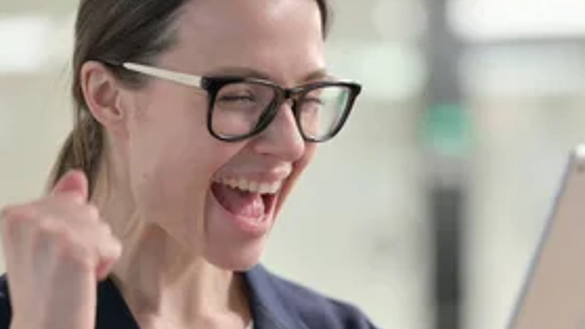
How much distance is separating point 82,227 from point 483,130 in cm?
850

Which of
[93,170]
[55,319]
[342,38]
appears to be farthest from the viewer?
[342,38]

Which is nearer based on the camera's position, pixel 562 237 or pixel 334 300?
pixel 562 237

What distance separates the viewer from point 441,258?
9.85m

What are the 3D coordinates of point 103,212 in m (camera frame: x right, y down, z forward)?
(-0.20, 0.05, 1.89)

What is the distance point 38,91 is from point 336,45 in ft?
5.32

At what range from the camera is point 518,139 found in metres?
10.1

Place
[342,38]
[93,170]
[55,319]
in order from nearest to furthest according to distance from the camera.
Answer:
[55,319], [93,170], [342,38]

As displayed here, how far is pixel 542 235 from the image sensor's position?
1604mm

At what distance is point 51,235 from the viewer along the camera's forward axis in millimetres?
1563

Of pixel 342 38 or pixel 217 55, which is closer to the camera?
pixel 217 55

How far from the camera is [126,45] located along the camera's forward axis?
1.81 m

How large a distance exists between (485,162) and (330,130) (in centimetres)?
826

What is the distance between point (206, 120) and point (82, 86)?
19 cm

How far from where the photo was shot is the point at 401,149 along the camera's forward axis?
9.81 meters

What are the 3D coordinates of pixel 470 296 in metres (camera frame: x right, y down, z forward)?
(0.99, 0.73, 9.87)

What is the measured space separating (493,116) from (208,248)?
8.35 metres

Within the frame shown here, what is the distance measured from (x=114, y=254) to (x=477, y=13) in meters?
8.45

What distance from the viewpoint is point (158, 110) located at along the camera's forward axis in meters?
1.77

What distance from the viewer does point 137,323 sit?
180 centimetres

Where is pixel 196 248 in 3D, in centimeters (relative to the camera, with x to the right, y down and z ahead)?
(-10, 8, 177)

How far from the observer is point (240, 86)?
1.74 metres

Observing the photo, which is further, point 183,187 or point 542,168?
point 542,168
